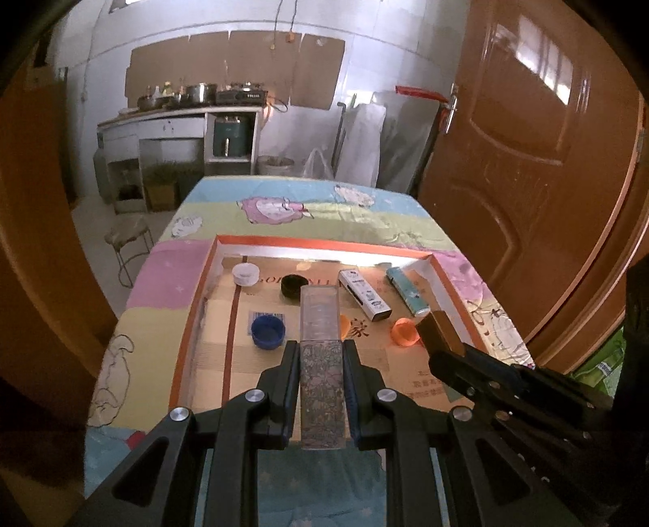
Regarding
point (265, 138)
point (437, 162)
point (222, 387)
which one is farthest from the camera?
point (265, 138)

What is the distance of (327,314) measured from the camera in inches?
4.92

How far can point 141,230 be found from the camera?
0.911 m

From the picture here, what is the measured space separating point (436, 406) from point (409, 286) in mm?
152

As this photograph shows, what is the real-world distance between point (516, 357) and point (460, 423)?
0.310 metres

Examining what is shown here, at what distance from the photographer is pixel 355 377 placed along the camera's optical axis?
9.0 centimetres

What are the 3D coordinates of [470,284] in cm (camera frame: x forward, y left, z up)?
(36.3, -24.8, -0.3)

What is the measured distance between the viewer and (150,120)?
102.5 centimetres

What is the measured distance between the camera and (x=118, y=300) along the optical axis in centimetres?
90.5

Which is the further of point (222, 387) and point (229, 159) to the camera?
point (229, 159)

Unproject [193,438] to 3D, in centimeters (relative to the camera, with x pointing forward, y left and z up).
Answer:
(6.1, 4.2, -5.0)

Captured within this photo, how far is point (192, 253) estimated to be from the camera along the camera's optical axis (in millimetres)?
296

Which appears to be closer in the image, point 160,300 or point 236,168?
point 160,300

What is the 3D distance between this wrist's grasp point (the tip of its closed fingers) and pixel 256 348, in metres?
0.104

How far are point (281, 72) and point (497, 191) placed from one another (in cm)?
174.0

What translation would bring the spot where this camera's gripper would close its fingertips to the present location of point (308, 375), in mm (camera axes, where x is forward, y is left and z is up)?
(-26, 6, -6)

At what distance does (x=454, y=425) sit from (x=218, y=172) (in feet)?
5.879

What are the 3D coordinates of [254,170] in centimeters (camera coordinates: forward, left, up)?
(155.6, 46.2, 78.4)

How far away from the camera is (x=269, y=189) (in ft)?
1.577

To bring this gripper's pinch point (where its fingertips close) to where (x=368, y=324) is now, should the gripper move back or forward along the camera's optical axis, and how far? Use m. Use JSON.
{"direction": "forward", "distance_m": 0.125}

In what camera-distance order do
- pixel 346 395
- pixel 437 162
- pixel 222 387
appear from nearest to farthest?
pixel 346 395 → pixel 222 387 → pixel 437 162

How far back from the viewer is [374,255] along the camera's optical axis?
328 millimetres

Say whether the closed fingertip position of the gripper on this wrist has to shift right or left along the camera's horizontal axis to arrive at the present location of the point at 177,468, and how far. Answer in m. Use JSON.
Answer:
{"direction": "left", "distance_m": 0.038}

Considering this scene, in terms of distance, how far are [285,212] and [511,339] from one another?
42.2 centimetres

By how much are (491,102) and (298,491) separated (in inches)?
41.27

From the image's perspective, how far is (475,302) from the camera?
330 millimetres

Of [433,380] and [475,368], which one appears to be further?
[433,380]
